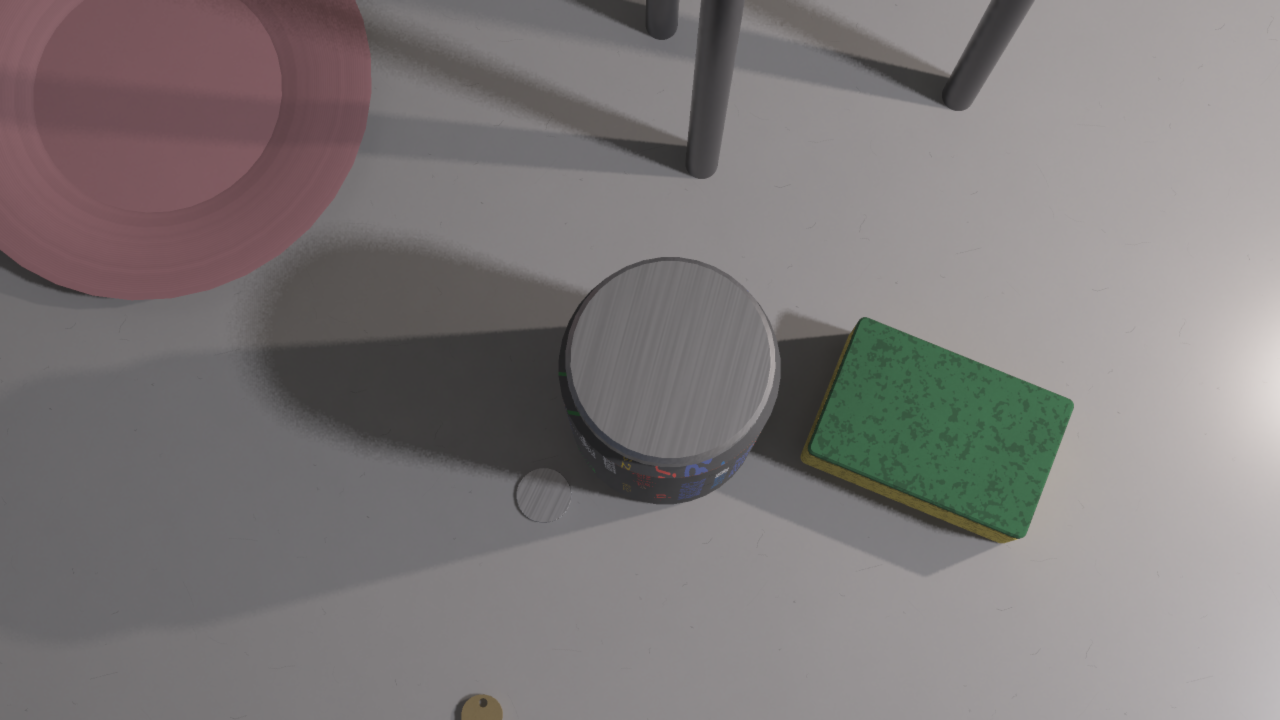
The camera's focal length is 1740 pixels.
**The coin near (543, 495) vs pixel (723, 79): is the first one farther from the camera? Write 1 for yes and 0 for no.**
1

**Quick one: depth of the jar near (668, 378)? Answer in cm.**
Its depth is about 64.7 cm.

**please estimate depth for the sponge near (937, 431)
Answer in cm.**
Estimated at 75.1 cm.

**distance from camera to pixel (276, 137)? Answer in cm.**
80.8 cm from the camera.

